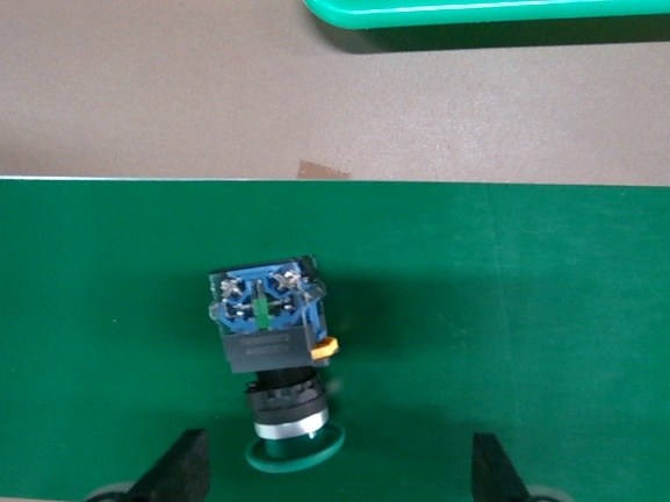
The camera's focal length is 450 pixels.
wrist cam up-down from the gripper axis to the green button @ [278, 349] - 3.8 centimetres up
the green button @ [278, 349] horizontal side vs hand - left
